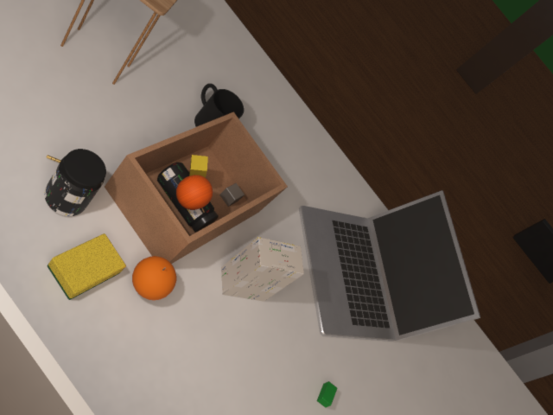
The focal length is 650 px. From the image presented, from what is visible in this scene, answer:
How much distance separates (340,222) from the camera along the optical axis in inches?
62.03

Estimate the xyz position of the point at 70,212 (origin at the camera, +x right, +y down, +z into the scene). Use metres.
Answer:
(-0.377, 0.009, 1.174)

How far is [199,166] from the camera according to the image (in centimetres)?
128.9

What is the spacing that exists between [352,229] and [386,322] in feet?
0.785

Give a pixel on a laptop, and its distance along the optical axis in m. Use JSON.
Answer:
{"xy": [387, 271], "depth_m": 1.563}

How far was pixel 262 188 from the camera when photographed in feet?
4.622

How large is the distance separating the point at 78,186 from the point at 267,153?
568mm

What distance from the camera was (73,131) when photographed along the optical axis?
4.220 ft

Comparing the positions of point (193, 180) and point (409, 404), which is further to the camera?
point (409, 404)

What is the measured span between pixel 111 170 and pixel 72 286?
11.33 inches

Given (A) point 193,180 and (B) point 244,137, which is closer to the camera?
(A) point 193,180

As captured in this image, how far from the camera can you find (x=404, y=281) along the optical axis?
5.023ft

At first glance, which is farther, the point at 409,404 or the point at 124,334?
the point at 409,404

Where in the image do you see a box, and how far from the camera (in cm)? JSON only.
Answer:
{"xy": [262, 270], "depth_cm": 121.4}

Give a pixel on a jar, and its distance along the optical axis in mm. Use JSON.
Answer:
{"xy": [75, 182], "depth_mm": 1102}

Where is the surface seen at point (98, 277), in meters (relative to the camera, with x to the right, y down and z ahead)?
(-0.313, 0.124, 1.131)

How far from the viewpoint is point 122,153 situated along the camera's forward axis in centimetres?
132.8

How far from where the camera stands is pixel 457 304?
144.7 centimetres

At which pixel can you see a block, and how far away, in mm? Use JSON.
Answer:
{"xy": [232, 194], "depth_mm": 1392}

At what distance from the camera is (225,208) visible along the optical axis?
1.407 metres

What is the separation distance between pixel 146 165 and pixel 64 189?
0.203m
